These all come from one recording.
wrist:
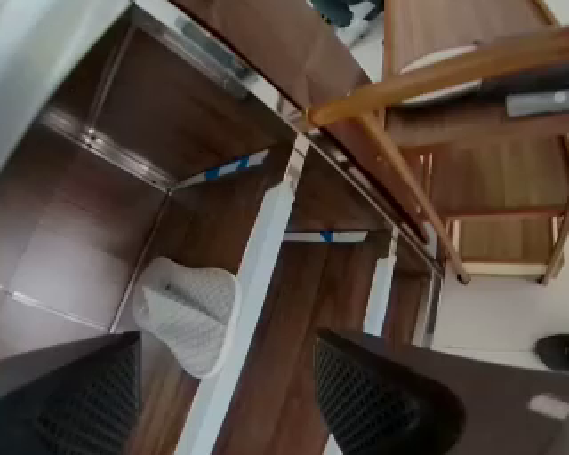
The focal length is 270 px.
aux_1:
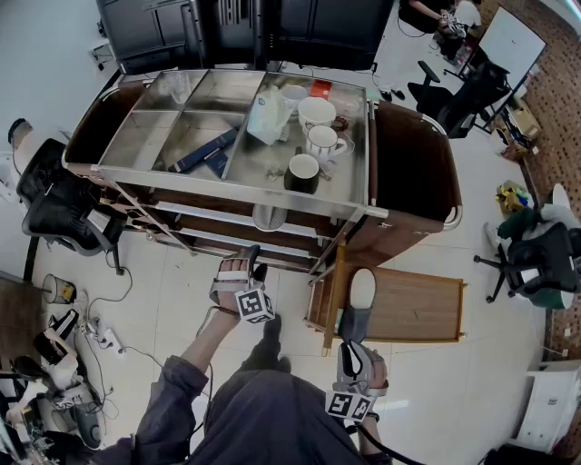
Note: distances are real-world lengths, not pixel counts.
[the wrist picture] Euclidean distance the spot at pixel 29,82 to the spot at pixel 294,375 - 59.3 centimeters.
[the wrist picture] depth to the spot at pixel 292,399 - 49.1 centimeters.
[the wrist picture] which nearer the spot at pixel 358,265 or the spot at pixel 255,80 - The spot at pixel 255,80.
